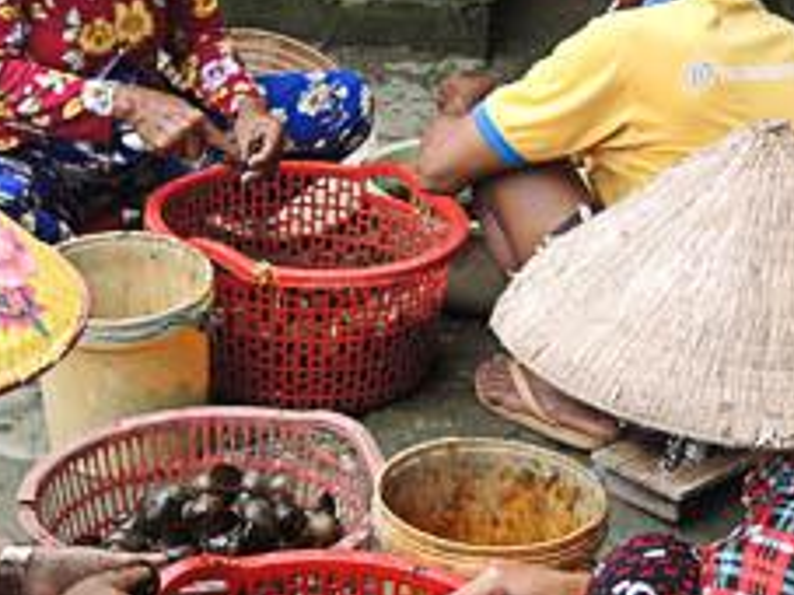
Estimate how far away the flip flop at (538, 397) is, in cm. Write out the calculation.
Edge pixels: (475, 369), (606, 446)
Real size: about 34.0 cm
Size in the image = sqrt((606 - 475)^2 + (446 - 369)^2) = 152 px
Focal length: about 1890 px
Depth = focal length * real size / size in the image = 1890 * 34.0 / 152 = 422.8 cm
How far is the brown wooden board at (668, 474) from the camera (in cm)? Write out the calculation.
Edge pixels: (591, 451), (738, 482)
Real size: about 31.7 cm
Size in the image = sqrt((738 - 591)^2 + (482 - 451)^2) = 150 px
Depth = focal length * real size / size in the image = 1890 * 31.7 / 150 = 399.4 cm
